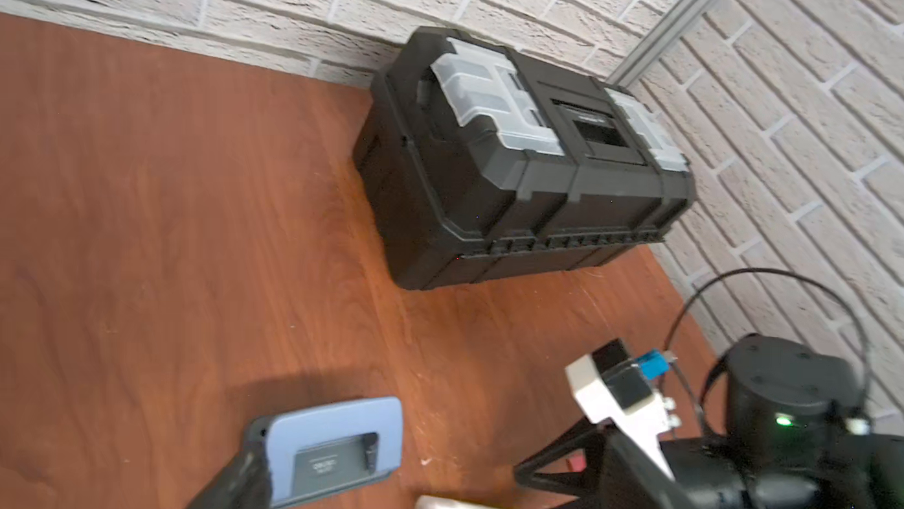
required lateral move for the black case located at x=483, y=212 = right
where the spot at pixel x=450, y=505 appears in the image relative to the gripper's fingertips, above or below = below
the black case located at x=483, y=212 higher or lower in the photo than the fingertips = higher
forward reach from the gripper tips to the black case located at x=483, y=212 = 10.2 inches
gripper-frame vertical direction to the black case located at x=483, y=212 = down
